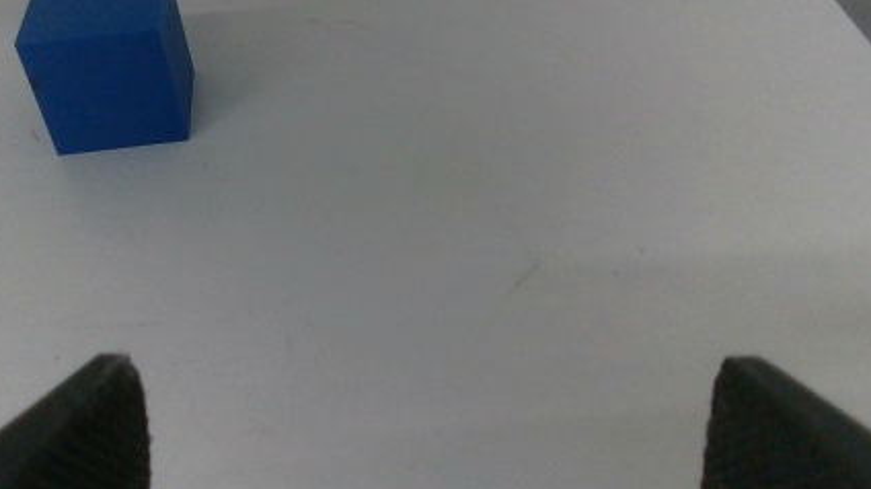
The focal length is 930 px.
Query: Distance of the blue cube from the lens in centimetres? Number only.
Result: 33.6
Query: How far left or right of the fingertips is the blue cube in centimetres? Number only. Count right as positive.
Result: -10.9
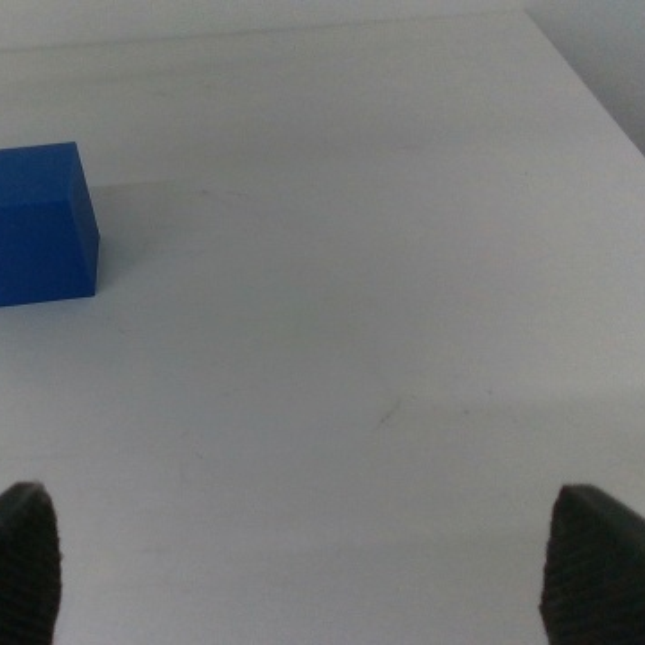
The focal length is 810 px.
Query: Distance of the blue cube from the lens in centimetres? Number only.
Result: 33.9
Query: How far left or right of the fingertips is the blue cube in centimetres? Number only. Count right as positive.
Result: -11.0
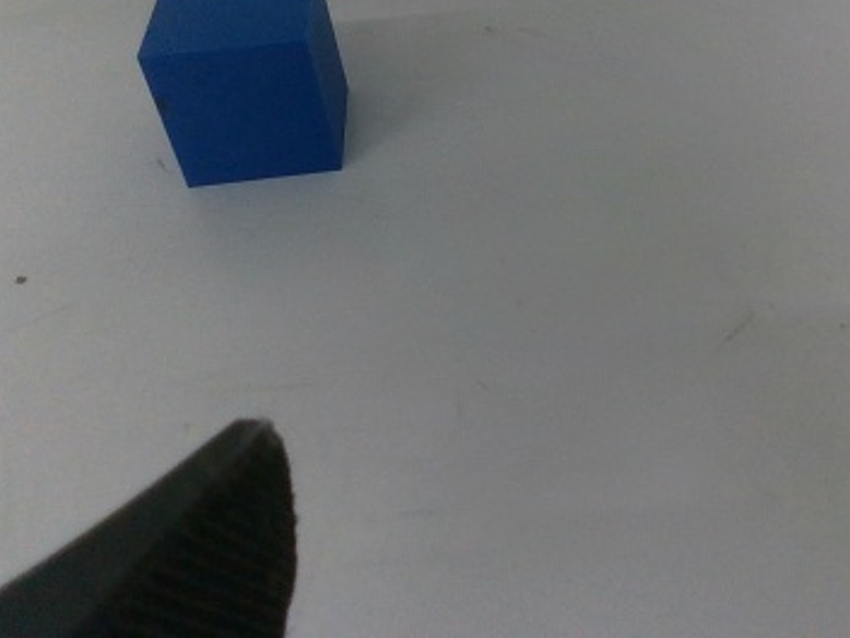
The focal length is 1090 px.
Query: Distance of the blue cube from the lens in centimetres? Number only.
Result: 33.6
Query: How far left or right of the fingertips is the blue cube in centimetres? Number only. Count right as positive.
Result: -10.9
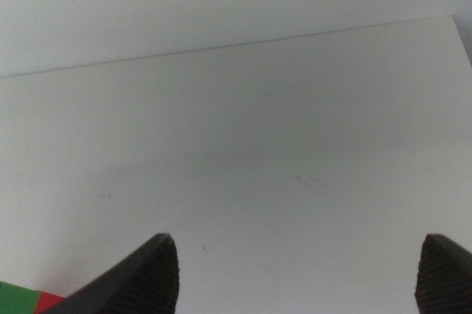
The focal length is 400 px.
Query: Distance of the green cube from the lens in centimetres? Number only.
Result: 35.0
Query: How far left or right of the fingertips is the green cube in centimetres? Number only. Count right as positive.
Result: -23.7
